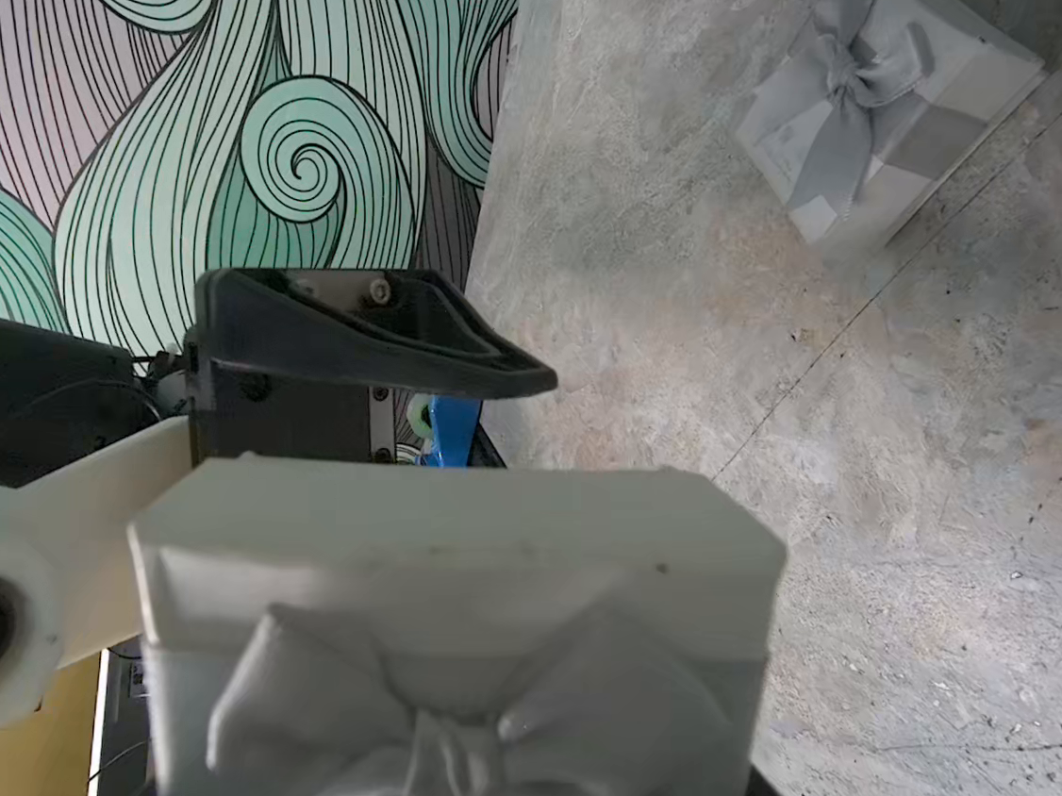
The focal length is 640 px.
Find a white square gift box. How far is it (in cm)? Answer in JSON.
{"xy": [898, 79], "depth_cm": 20.3}
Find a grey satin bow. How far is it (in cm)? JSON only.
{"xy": [822, 64], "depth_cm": 22.9}
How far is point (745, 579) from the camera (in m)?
0.07
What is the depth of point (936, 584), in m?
0.23
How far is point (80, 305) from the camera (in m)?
0.68
